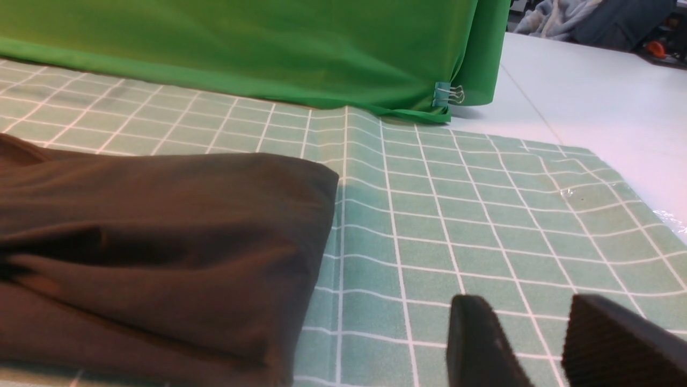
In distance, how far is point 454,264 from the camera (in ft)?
1.316

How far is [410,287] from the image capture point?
0.367 meters

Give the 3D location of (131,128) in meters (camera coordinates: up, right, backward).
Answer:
(0.078, -0.236, -0.521)

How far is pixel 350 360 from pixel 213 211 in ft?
0.444

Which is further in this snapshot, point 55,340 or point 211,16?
point 211,16

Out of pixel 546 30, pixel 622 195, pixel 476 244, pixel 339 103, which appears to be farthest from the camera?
pixel 546 30

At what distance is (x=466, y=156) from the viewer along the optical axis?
0.594 meters

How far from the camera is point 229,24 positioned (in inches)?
24.17

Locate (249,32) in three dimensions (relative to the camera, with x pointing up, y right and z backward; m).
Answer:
(0.215, -0.131, -0.619)

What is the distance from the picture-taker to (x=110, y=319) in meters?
0.277

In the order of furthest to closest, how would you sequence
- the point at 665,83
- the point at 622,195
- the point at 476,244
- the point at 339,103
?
the point at 665,83 > the point at 339,103 > the point at 622,195 > the point at 476,244

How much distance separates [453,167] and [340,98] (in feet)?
0.617

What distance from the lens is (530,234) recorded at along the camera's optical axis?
1.515 feet

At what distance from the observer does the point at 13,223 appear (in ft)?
1.031

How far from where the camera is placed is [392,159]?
55.6 centimetres

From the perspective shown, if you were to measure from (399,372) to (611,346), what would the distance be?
0.224 meters

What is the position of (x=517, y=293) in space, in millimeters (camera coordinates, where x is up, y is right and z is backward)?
(-71, 128, -382)

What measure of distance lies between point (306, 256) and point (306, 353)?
0.061m

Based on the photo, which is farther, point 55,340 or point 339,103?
point 339,103

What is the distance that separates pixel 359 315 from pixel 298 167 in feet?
0.471

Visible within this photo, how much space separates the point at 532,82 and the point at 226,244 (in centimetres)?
79.3

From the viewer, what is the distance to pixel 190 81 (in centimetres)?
64.1

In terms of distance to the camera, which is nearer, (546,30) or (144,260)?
(144,260)
